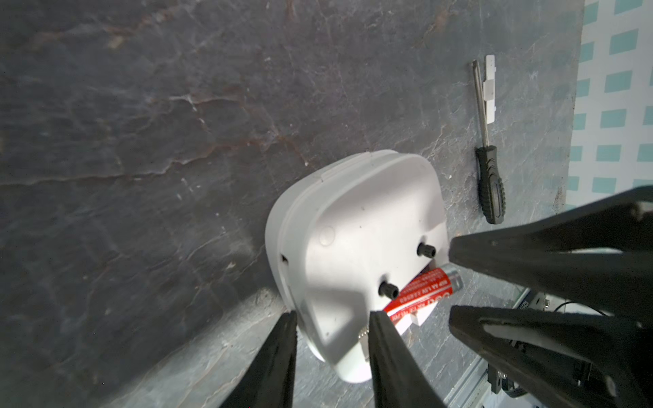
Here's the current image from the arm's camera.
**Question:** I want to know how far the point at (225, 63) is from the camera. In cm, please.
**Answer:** approx. 9.2 cm

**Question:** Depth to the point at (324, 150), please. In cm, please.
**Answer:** approx. 12.3 cm

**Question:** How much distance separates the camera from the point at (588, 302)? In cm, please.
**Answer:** approx. 8.1 cm

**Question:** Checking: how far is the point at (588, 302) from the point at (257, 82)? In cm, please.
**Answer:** approx. 15.0 cm

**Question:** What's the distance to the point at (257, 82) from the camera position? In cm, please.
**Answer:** approx. 10.0 cm

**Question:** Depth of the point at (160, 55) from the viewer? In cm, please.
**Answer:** approx. 8.1 cm

